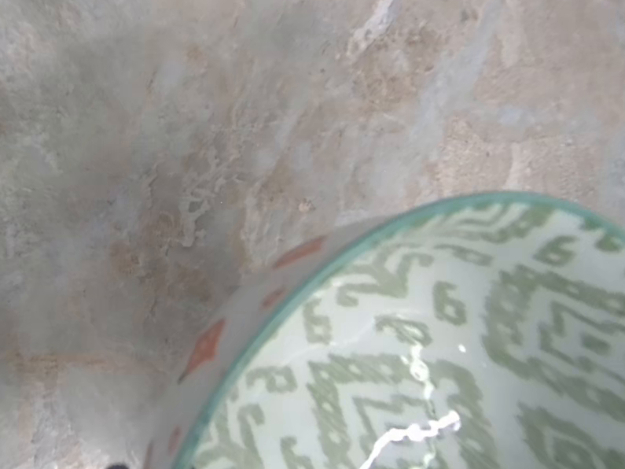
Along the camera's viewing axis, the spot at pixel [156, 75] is 167 millimeters out.
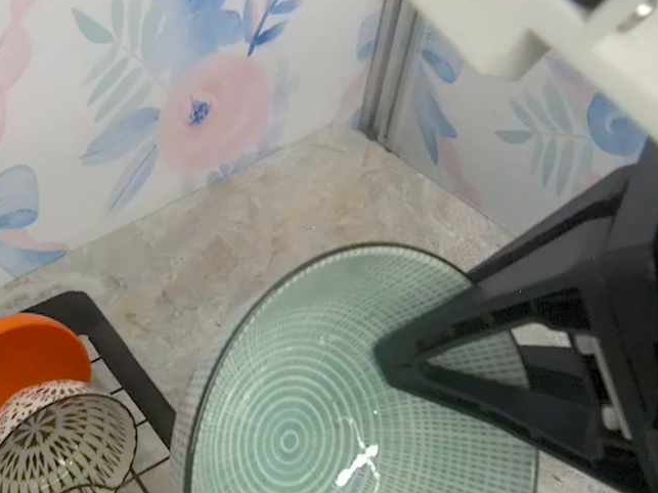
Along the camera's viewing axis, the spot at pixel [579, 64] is 150 millimeters out.
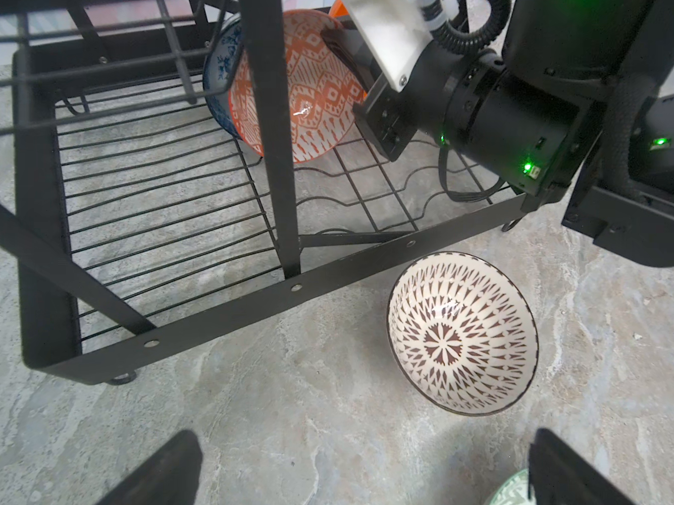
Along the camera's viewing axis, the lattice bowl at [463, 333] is 283 millimeters out.
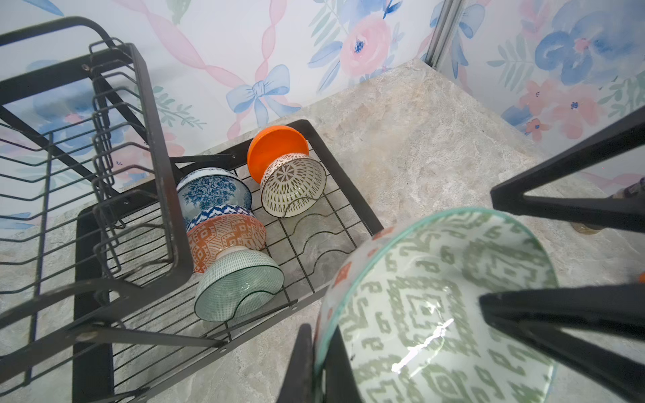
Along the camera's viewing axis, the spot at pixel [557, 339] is 84 millimeters out.
